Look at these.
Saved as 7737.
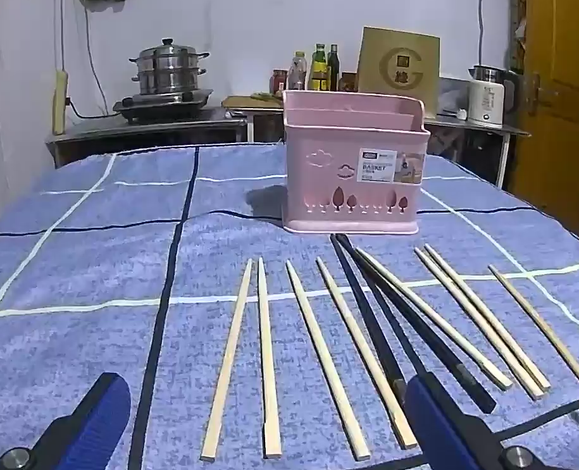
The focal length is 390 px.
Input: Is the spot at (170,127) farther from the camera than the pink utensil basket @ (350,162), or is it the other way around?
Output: spot at (170,127)
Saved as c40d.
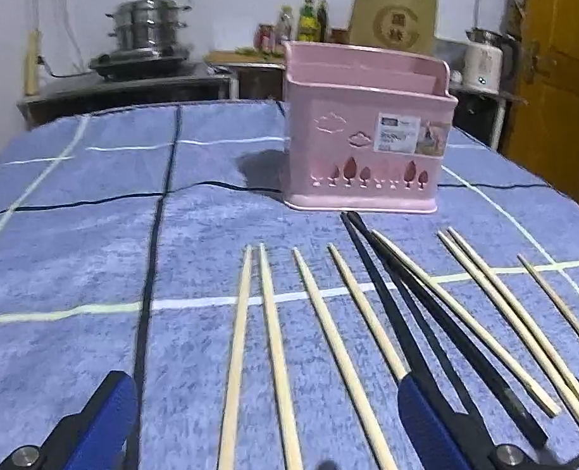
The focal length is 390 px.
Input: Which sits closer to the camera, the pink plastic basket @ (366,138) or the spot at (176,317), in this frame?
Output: spot at (176,317)
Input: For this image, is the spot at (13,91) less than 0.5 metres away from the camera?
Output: no
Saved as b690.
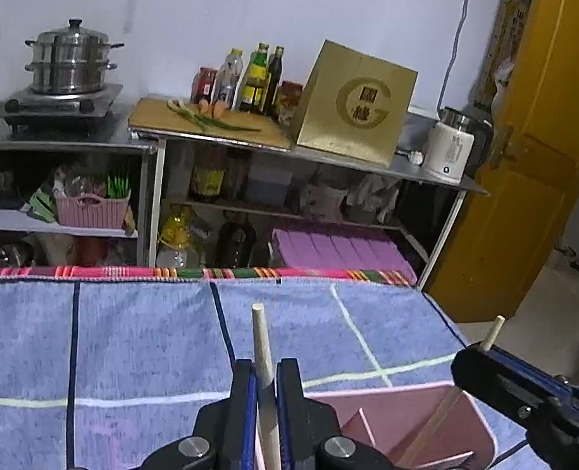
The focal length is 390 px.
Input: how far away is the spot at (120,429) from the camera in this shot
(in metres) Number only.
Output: 0.27
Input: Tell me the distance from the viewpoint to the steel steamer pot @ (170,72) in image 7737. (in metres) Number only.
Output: 1.32
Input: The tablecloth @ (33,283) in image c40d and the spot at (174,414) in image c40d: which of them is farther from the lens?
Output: tablecloth @ (33,283) in image c40d
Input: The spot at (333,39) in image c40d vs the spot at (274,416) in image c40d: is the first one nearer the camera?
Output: no
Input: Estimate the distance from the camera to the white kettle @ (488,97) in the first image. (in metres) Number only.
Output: 1.28
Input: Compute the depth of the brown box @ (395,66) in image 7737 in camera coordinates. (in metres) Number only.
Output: 1.24
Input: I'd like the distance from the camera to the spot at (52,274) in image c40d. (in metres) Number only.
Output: 0.24
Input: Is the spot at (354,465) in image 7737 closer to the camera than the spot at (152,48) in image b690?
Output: yes
